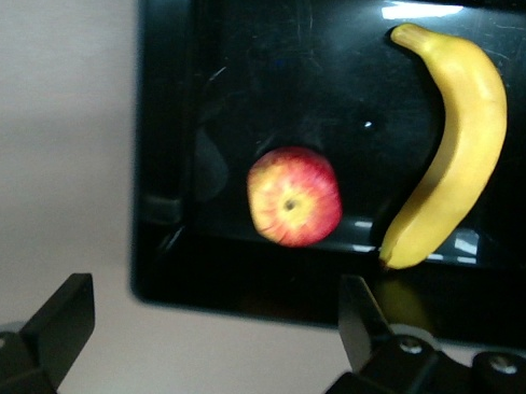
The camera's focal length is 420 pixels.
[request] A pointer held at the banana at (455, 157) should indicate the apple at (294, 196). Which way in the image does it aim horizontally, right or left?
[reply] Left
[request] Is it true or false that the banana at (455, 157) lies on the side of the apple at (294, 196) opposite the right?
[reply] False
